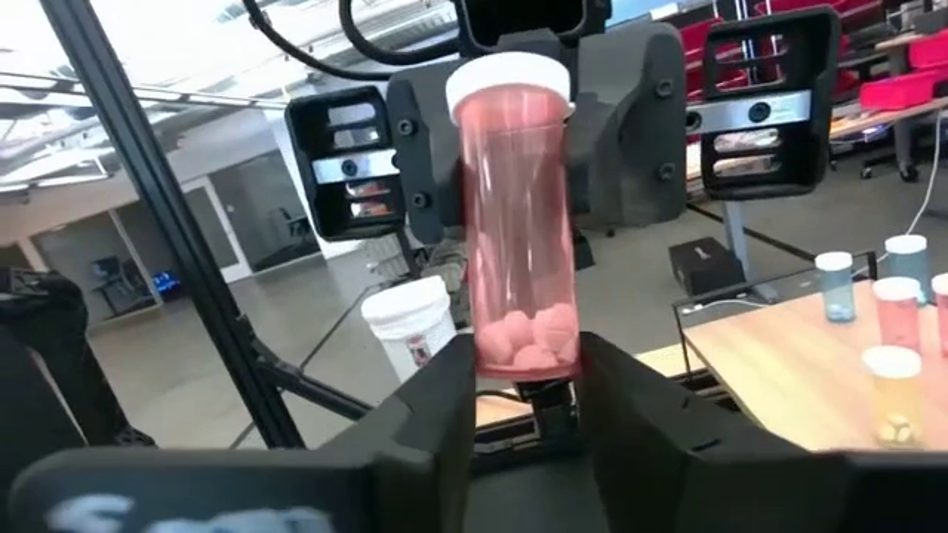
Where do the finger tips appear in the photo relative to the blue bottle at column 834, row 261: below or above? Below
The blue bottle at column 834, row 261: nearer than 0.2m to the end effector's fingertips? No
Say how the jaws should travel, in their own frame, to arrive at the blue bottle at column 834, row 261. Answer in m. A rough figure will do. Right 0.31m, down 0.09m, forward 0.31m
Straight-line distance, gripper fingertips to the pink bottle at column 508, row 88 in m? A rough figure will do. 0.06m
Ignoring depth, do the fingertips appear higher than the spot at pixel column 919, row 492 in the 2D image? Yes
